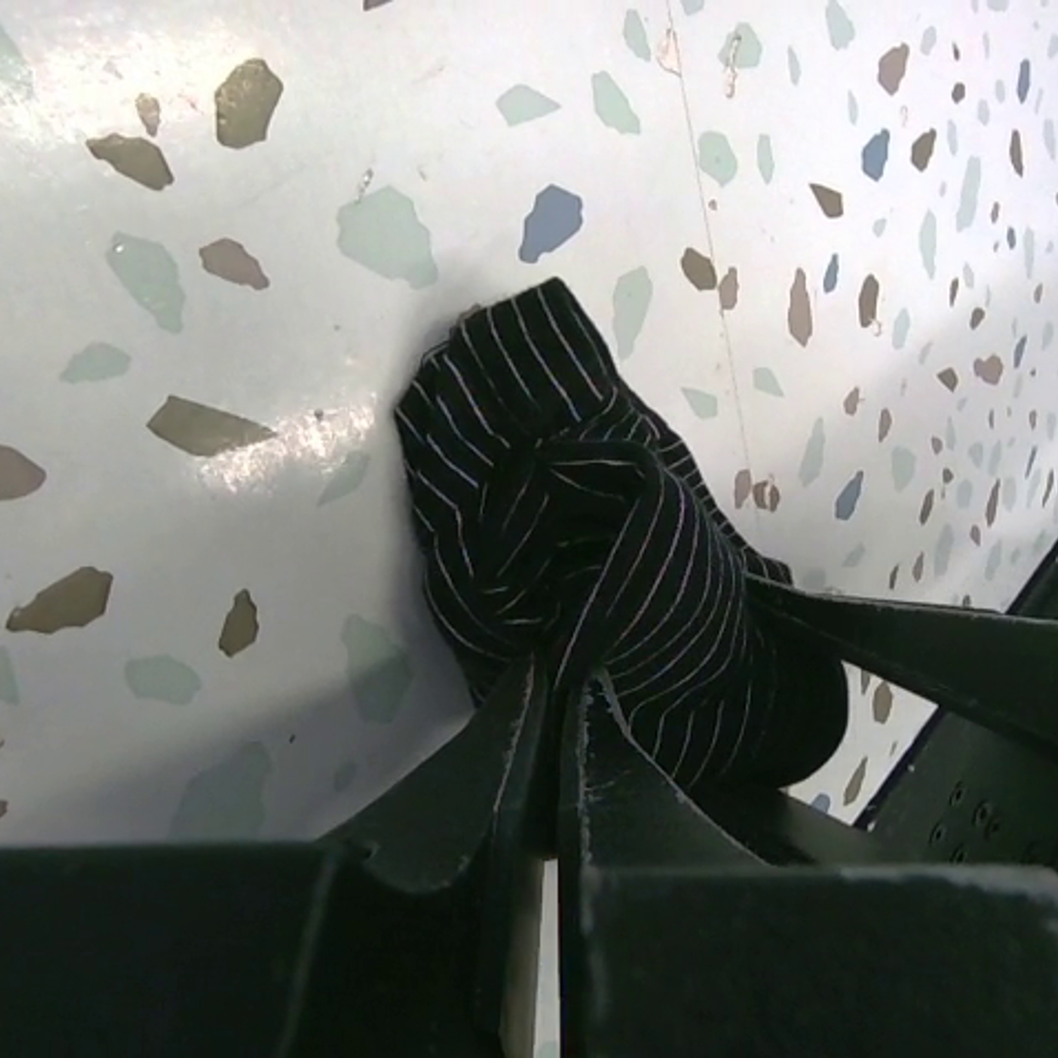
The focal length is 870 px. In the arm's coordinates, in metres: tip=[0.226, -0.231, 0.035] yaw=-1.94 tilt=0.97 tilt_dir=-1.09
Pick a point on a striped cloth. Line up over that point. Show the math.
Striped cloth: at (576, 541)
Where the gripper would land: (478, 651)
Error right in the picture ≈ 0.007 m
Error up in the picture ≈ 0.022 m
Picture right, in the arm's axes = (cos(yaw), sin(yaw)) = (cos(-1.94), sin(-1.94)) = (-0.361, -0.933)
Picture up, in the arm's axes = (-sin(yaw), cos(yaw)) = (0.933, -0.361)
Move = error right * picture right + error up * picture up = 0.007 * (-0.361, -0.933) + 0.022 * (0.933, -0.361) = (0.018, -0.014) m
Goal = tip + move = (0.226, -0.231) + (0.018, -0.014) = (0.244, -0.245) m
Length of the move = sqrt(0.018^2 + (-0.014)^2) = 0.023 m
Lined up before moving (within 0.02 m)? 0.023 >= 0.02, so no
